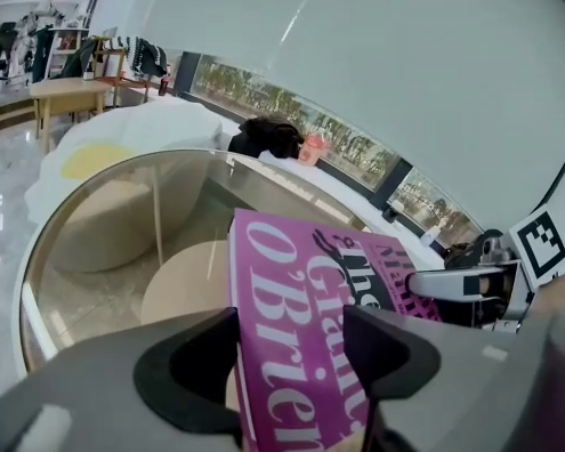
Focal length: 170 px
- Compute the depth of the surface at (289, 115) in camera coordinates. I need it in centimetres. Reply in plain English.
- Seen from the camera, the surface at (289, 115) lies at a depth of 94.9 cm.
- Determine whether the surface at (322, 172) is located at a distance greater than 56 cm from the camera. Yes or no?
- Yes.
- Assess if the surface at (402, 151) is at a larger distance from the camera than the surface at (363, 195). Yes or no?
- No.
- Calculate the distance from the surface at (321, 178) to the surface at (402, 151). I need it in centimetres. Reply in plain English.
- In the real scene, the surface at (321, 178) and the surface at (402, 151) are separated by 41.6 cm, point to point.
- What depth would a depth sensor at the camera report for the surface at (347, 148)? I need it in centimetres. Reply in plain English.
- Judging by eye, the surface at (347, 148) is 90.4 cm from the camera.
